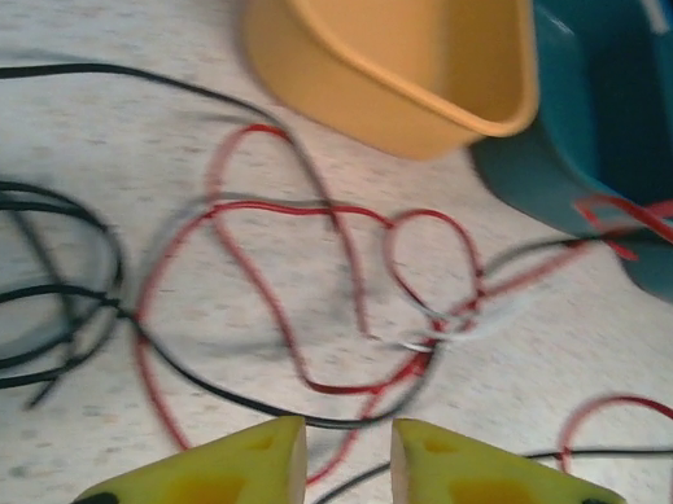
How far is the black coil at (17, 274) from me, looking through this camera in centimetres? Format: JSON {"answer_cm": 18.0}
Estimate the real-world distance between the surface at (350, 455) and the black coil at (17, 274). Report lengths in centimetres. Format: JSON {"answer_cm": 15.5}
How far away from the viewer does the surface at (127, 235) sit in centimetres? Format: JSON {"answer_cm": 20.5}
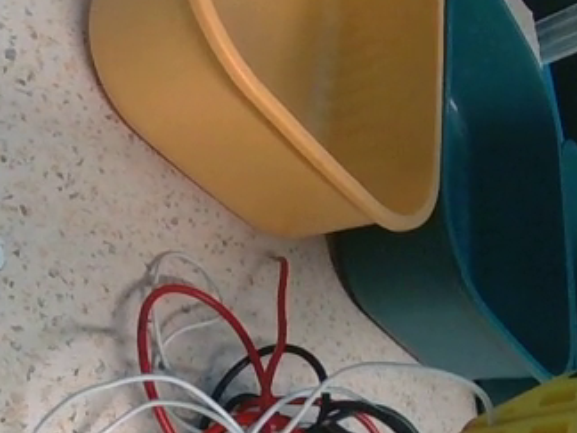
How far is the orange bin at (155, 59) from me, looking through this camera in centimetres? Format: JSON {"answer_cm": 22.9}
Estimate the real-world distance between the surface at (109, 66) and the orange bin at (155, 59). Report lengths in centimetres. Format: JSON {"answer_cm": 2.4}
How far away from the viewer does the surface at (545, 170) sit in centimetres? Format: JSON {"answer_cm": 49.3}
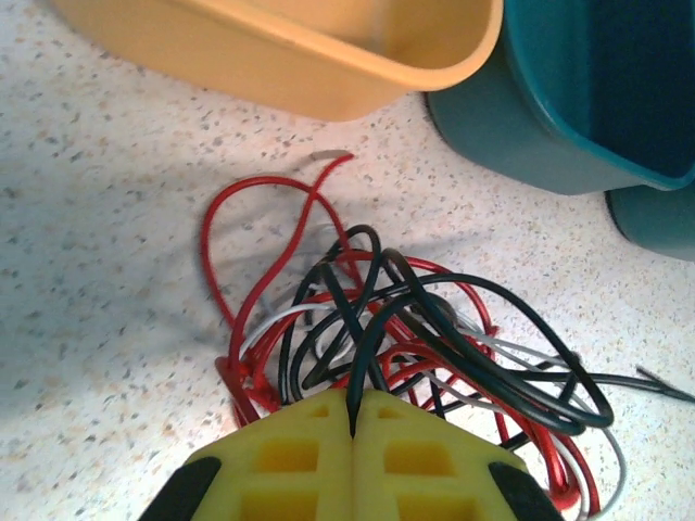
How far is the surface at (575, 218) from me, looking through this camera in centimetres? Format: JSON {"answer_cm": 27.8}
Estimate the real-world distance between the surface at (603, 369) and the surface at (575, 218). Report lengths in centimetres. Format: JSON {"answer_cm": 10.1}
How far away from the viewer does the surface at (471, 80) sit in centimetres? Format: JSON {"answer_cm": 18.3}
